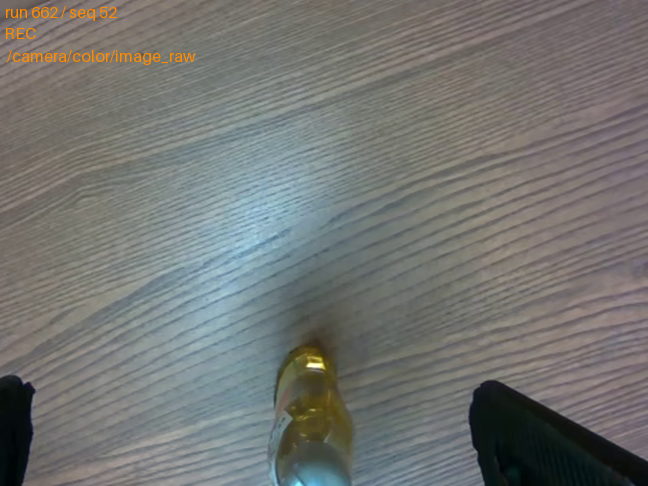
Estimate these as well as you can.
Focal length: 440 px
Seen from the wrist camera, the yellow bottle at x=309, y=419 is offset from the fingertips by 2 centimetres to the right.
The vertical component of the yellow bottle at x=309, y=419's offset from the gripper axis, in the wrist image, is 9 centimetres down.
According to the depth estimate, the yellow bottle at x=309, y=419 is 21 centimetres from the camera.
